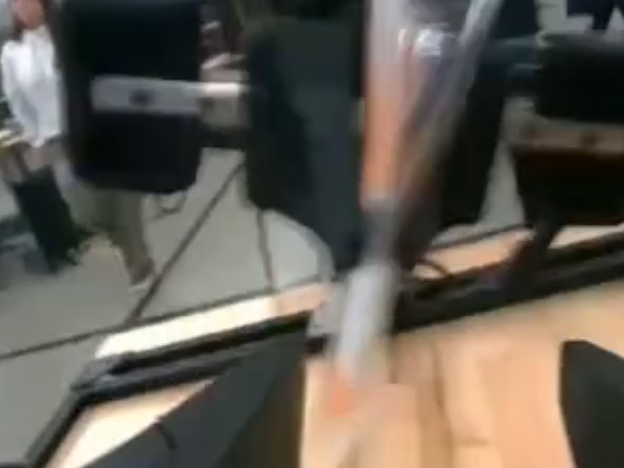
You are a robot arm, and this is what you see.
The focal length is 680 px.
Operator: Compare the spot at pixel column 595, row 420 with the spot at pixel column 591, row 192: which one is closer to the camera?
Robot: The spot at pixel column 595, row 420.
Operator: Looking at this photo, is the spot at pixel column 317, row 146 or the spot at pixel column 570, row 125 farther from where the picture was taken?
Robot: The spot at pixel column 570, row 125.
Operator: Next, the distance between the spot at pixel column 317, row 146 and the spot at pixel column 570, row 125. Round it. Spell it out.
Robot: Four inches.
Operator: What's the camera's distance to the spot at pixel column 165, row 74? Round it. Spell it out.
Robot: Nine inches.
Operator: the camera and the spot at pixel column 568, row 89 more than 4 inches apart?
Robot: Yep.
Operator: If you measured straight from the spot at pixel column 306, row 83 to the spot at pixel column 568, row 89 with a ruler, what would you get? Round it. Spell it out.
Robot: Three inches.
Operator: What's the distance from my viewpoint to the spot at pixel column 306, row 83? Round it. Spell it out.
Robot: Eight inches.
